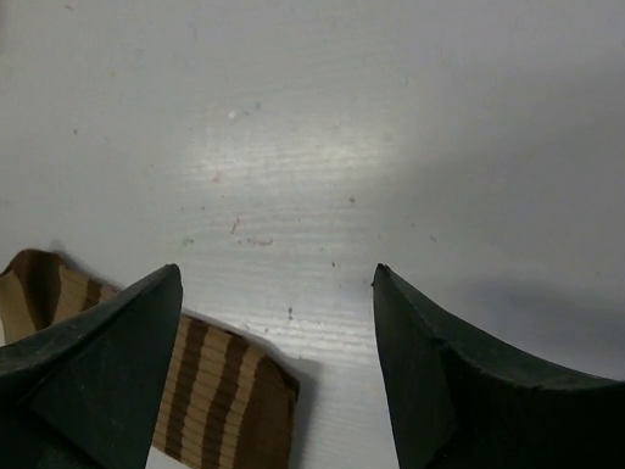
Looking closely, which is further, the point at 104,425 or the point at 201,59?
the point at 201,59

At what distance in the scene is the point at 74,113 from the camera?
0.280 metres

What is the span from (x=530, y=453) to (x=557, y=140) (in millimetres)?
164

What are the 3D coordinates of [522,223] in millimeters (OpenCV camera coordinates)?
(85, -5, 197)

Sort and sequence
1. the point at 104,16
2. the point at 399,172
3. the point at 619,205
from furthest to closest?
1. the point at 104,16
2. the point at 399,172
3. the point at 619,205

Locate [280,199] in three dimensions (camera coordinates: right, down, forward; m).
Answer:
(-0.016, -0.017, 0.235)

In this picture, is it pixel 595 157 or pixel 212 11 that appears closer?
pixel 595 157

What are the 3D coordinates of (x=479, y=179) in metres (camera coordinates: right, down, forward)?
(0.069, -0.023, 0.202)

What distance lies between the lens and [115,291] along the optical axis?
272 millimetres

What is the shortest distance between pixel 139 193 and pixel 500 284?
191 millimetres

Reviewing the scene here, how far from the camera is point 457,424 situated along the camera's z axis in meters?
0.075

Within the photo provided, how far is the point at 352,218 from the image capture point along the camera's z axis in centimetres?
22.2

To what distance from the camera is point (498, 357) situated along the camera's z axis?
0.082 meters

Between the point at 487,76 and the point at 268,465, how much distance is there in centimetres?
20.4

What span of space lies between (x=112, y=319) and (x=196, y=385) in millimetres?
166

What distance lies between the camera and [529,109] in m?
0.194

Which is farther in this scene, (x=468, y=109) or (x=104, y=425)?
(x=468, y=109)

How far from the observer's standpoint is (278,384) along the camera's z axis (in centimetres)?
23.1

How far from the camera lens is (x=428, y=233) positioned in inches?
8.29

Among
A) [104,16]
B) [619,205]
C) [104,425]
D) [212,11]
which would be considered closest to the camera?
[104,425]

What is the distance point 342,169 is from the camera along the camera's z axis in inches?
8.76

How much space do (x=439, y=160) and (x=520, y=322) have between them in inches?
2.94

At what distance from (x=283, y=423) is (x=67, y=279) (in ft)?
0.506
